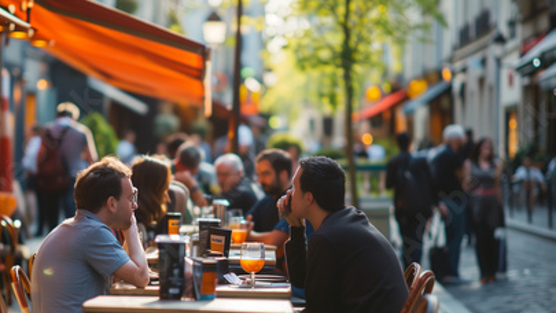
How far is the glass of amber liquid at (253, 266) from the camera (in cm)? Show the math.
Edges: (252, 242), (252, 287)
Physical size ≈ 22.9 cm
Size in the image = 287 - 242 = 45 px
Focal length ≈ 880 px
Distance from the camera = focal length × physical size / size in the image = 880 × 22.9 / 45 = 447.8 cm
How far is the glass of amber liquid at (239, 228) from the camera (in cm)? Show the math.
Edges: (237, 216), (238, 244)
Physical size ≈ 19.8 cm
Size in the image = √((238 - 237)² + (244 - 216)²) = 28 px
Distance from the camera = focal length × physical size / size in the image = 880 × 19.8 / 28 = 622.3 cm
